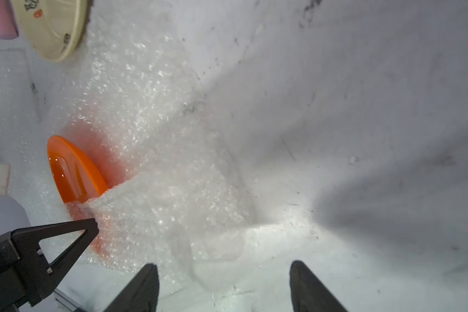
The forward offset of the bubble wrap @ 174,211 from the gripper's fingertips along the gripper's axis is 8.1 cm.
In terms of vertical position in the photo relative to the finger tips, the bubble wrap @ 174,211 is further up.
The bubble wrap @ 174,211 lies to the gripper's left.
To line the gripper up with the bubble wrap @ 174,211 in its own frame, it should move 4.4 cm left and 3.3 cm down.
